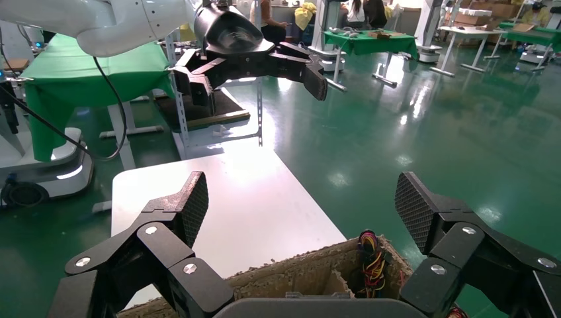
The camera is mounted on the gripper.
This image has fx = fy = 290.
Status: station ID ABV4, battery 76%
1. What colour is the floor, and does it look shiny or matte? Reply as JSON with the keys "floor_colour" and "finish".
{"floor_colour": "green", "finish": "shiny"}
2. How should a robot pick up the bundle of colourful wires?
Grip the bundle gently around its middle and lift slowly so that no strands snag or get pulled loose.
3. How long would a straight line from the point at 436,49 to the white table at 218,198 be? No need to be exact.
About 507 cm apart.
4. Would you say the white table at 218,198 or the point at 523,97 is farther from the camera?
The point at 523,97, it's more distant.
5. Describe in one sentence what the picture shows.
A wrist camera looks past two black gripper fingers at a cardboard box with bundled wires beside a white tabletop, with another robot arm and several tables in the background.
6. From the camera, how far is the point at 436,49? No need to be exact.
Its depth is about 469 cm.
7. How far off is the point at 273,101 from whoever took this picture? No need to be exact.
The depth is 337 cm.
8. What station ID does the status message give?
ABV4
